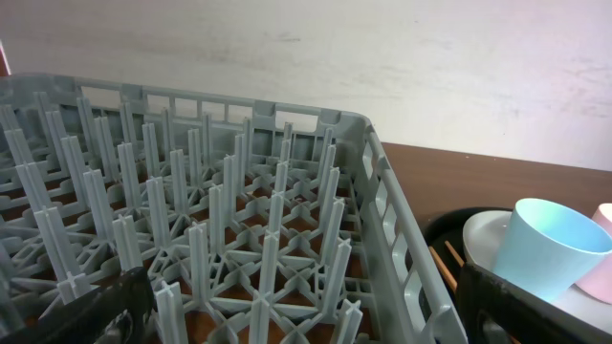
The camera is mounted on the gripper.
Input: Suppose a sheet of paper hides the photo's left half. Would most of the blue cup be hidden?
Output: no
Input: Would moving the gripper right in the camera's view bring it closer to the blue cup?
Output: yes
